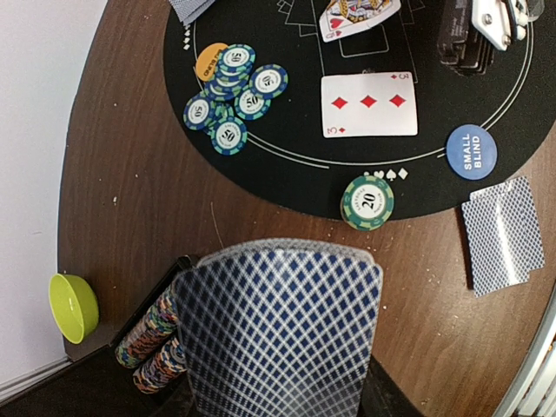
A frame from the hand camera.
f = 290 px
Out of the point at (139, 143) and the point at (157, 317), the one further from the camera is the point at (139, 143).
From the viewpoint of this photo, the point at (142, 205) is 33.7 cm away.
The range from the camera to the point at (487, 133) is 20.7 cm.
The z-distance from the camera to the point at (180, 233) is 31.9 cm.
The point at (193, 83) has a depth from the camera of 30.2 cm.
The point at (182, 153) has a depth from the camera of 31.3 cm.
